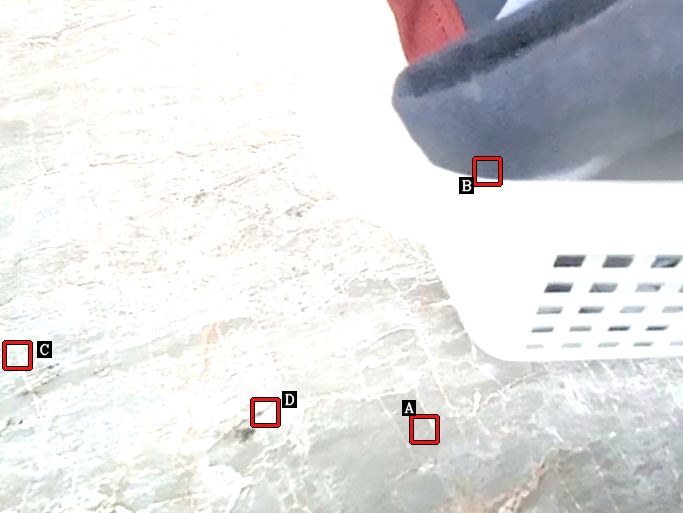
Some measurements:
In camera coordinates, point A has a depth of 20 centimeters.
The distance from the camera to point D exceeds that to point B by 10 centimeters.
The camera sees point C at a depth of 23 centimeters.
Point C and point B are 17 centimeters apart.
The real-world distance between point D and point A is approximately 5 centimeters.
